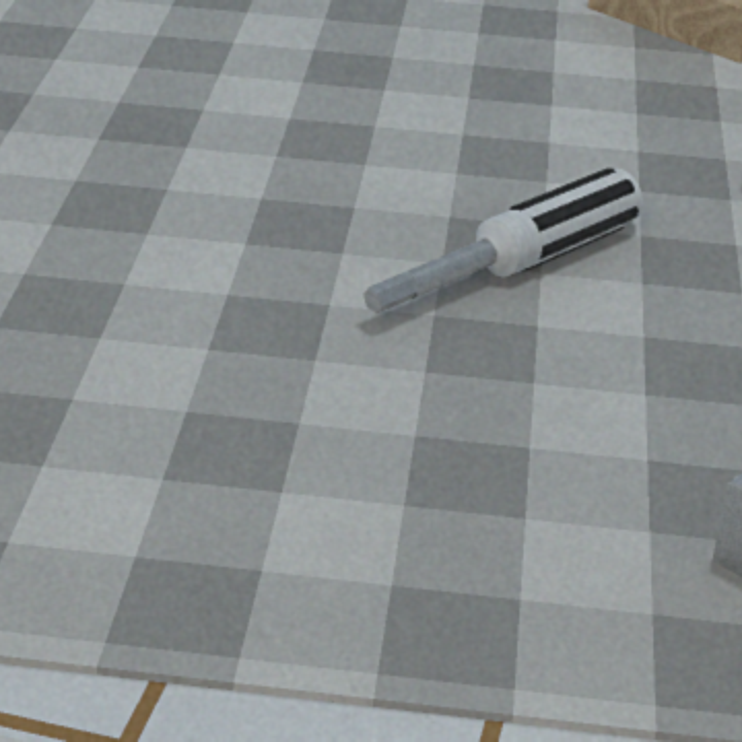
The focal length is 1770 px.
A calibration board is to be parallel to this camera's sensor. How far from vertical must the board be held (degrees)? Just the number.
33

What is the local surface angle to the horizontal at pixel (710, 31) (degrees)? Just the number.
90

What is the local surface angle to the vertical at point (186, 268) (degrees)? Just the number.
90

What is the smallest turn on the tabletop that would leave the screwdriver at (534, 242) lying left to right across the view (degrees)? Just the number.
42

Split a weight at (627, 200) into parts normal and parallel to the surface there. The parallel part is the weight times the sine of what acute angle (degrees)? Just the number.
68

